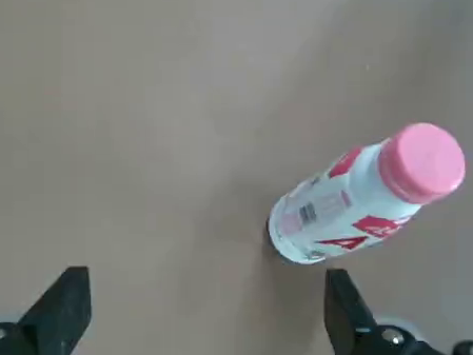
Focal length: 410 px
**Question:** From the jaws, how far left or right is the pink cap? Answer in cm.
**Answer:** right 10.5 centimetres

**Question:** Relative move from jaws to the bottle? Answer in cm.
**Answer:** right 8.0 centimetres, then up 0.1 centimetres, then forward 9.3 centimetres

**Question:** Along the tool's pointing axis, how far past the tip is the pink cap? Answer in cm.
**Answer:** 5.9 centimetres

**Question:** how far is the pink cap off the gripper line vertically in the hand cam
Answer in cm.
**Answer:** up 3.3 centimetres

